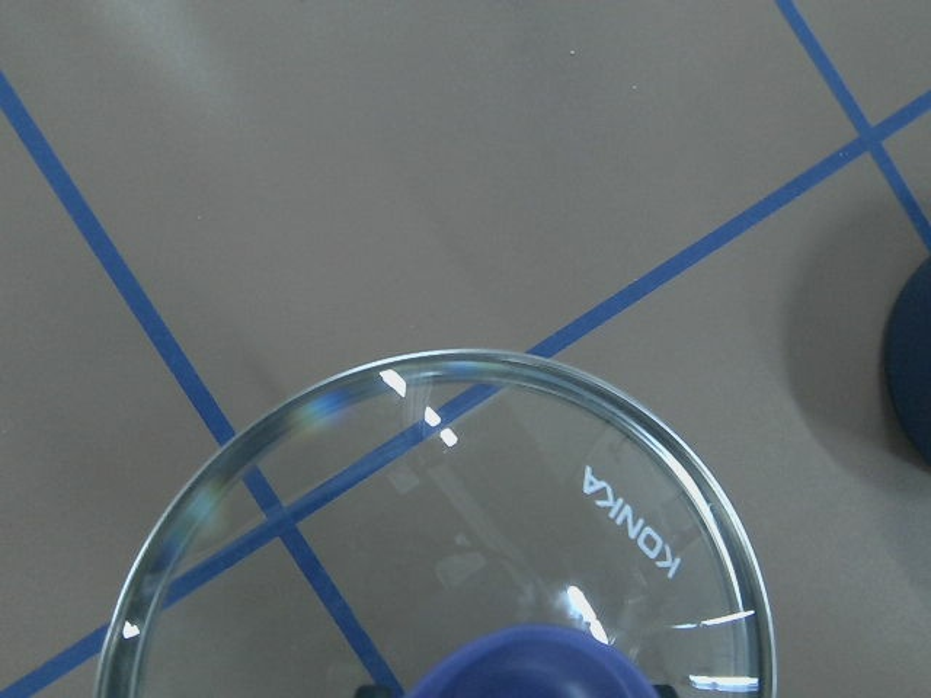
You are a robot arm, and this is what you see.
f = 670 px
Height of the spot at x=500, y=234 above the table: 0.0 cm
